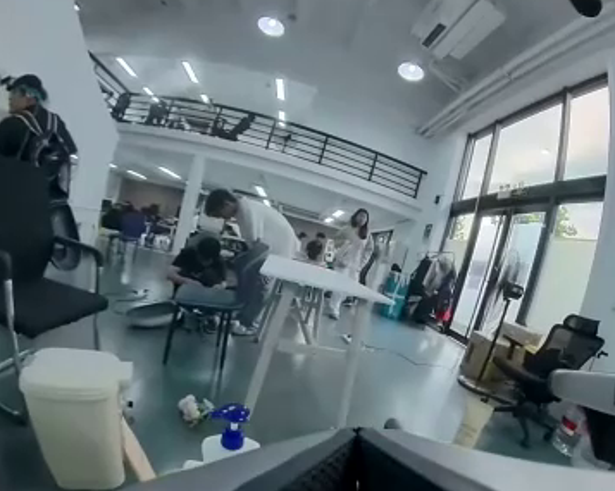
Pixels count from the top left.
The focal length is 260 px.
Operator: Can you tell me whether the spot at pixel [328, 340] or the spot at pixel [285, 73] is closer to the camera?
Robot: the spot at pixel [328, 340]
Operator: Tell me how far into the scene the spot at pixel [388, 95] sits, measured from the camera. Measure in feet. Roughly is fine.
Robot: 19 ft
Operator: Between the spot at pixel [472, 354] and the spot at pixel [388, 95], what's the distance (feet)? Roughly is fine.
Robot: 19 ft
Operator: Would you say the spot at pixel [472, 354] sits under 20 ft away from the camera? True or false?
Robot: true
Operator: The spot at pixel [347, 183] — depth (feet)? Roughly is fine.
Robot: 19 ft
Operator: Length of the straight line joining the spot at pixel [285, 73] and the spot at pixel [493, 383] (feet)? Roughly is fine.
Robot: 23 ft
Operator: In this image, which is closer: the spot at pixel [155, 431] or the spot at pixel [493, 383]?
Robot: the spot at pixel [155, 431]
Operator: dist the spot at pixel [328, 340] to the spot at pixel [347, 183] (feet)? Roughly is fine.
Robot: 13 ft
